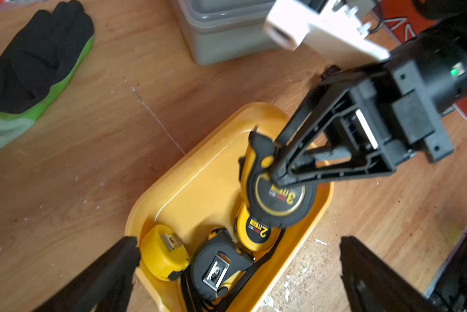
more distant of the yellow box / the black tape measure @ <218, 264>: The yellow box.
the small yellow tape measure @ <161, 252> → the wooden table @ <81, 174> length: 0.158 meters.
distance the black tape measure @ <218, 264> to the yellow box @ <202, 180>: 0.104 meters.
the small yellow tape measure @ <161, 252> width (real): 0.053 meters.
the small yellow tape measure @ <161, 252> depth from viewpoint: 0.216 meters.
